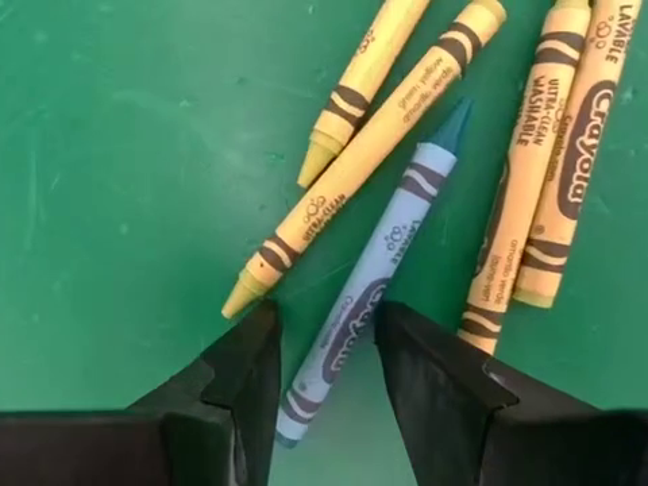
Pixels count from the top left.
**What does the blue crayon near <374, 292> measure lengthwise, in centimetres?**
9.2 centimetres

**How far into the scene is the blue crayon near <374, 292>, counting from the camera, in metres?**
0.100 metres

